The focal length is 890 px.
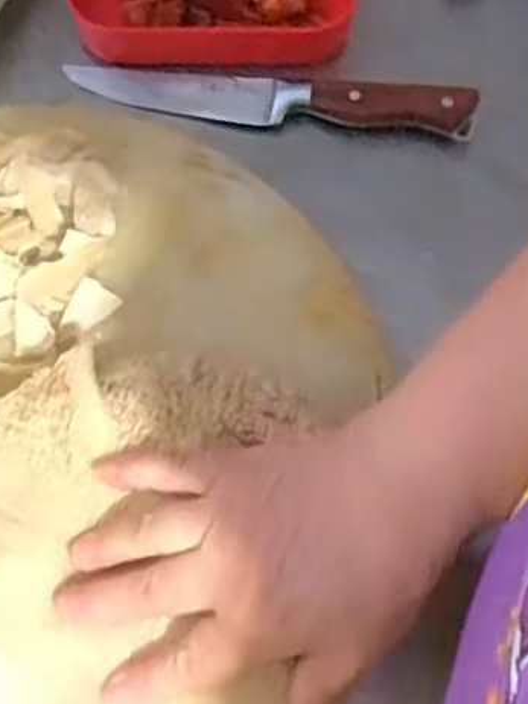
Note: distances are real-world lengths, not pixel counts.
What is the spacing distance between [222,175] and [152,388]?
159 millimetres

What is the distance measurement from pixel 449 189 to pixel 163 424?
24.9 centimetres

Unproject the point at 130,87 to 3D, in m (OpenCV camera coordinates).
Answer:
(-0.090, -0.178, 0.578)

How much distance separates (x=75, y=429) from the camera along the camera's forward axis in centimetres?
41.5

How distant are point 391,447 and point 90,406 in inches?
5.77

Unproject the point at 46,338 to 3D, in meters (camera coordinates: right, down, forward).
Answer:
(-0.114, -0.007, 0.463)

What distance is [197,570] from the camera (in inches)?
14.64

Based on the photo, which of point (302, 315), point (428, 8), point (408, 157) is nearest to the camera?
point (302, 315)

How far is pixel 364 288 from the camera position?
500 mm

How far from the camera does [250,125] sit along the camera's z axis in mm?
567

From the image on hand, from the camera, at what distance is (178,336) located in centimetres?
48.4

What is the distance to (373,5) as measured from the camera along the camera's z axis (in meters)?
0.63

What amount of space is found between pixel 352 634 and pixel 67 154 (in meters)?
0.31

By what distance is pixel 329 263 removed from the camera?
0.50 m

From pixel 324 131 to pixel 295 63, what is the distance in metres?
0.05

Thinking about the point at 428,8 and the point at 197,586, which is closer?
the point at 197,586

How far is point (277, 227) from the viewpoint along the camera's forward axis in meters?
0.51

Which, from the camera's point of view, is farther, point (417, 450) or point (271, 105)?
point (271, 105)

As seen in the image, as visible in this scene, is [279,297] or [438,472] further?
[279,297]

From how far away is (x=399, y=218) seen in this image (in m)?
0.53

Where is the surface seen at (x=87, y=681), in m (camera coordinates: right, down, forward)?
(-0.075, 0.137, 0.388)

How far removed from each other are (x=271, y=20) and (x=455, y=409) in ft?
1.12

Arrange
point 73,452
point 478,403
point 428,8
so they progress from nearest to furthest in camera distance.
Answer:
point 478,403 < point 73,452 < point 428,8
